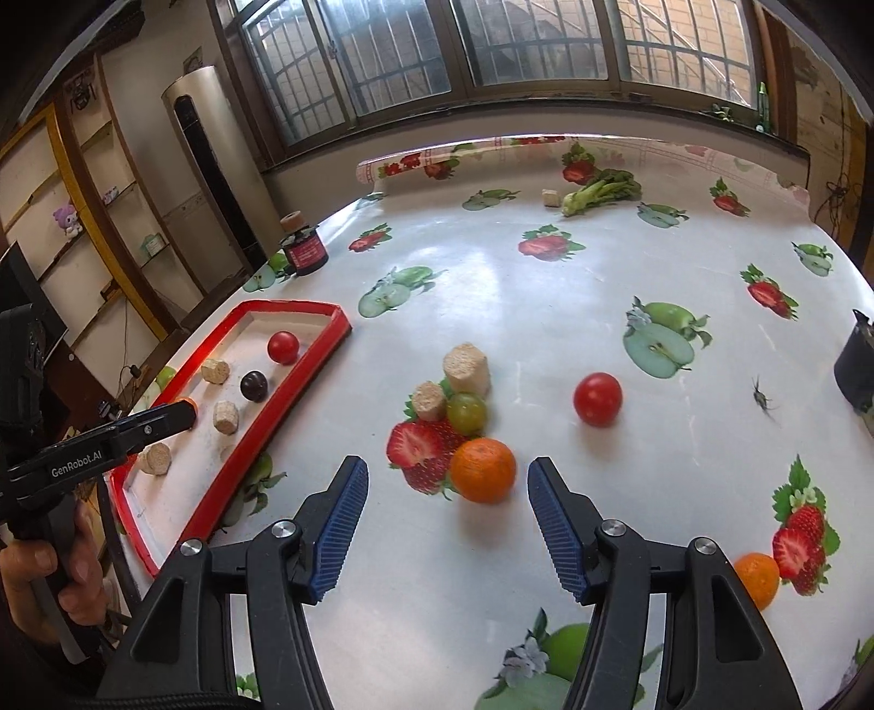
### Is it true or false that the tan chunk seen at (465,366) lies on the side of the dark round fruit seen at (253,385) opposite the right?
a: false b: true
a: false

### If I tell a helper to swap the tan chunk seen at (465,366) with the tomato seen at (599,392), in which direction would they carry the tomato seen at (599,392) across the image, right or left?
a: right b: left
b: left

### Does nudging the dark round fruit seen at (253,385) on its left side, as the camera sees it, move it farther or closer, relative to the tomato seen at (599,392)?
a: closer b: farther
a: closer

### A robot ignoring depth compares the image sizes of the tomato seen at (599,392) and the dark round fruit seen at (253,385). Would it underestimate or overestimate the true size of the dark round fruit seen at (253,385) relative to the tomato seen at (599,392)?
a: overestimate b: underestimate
b: underestimate

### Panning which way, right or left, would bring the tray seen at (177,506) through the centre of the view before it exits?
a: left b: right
a: left

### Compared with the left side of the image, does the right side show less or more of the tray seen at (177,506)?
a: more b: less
b: less

